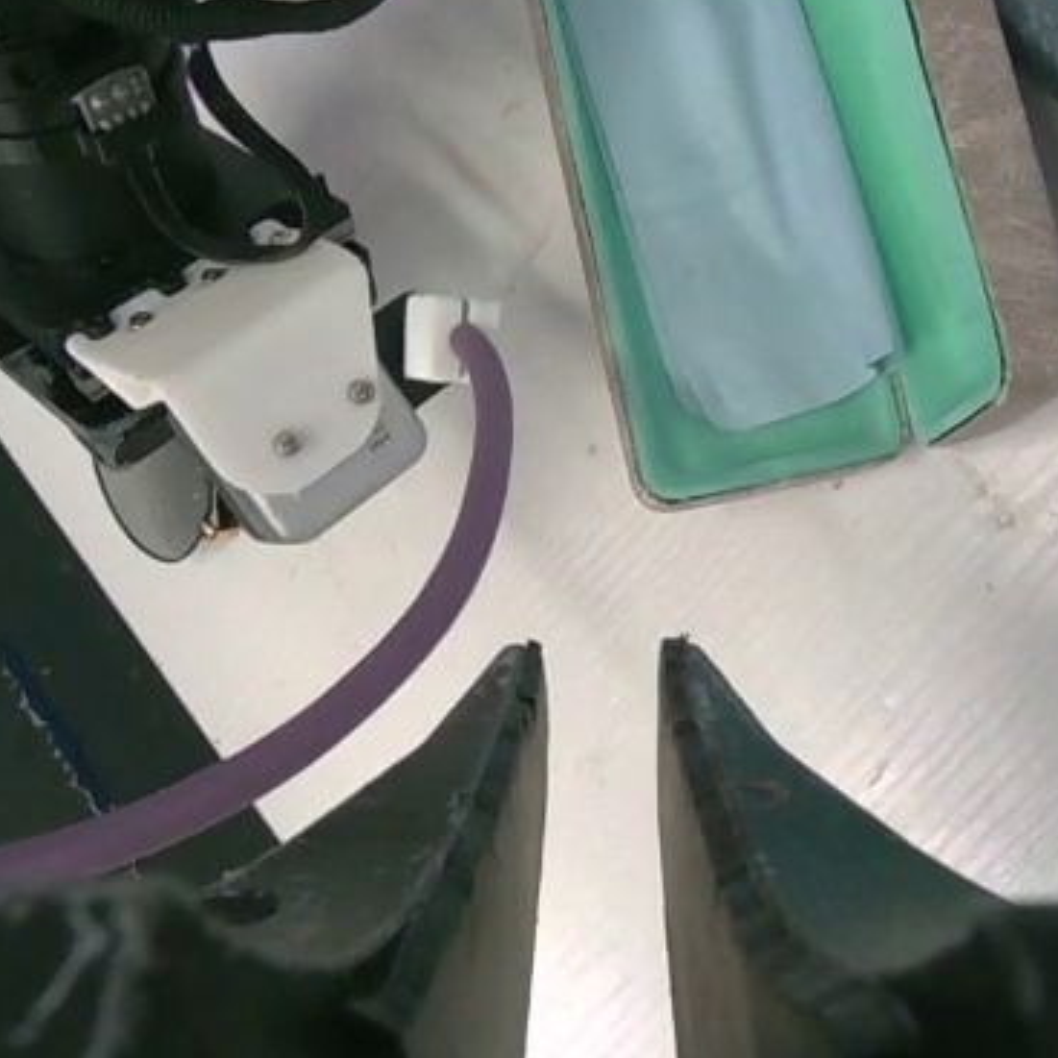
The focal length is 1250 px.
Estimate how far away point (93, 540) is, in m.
0.451
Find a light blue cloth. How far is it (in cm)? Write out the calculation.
Position in the image: (730, 174)
Endpoints: (613, 183), (834, 117)
Span in pixels = sqrt((834 - 613)^2 + (183 - 117)^2) = 231 px
Physical span: about 5.5 cm
Distance = focal length * physical span / span in pixels = 1250 * 5.5 / 231 = 29.8 cm
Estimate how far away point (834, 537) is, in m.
0.314
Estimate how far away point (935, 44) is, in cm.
23.3
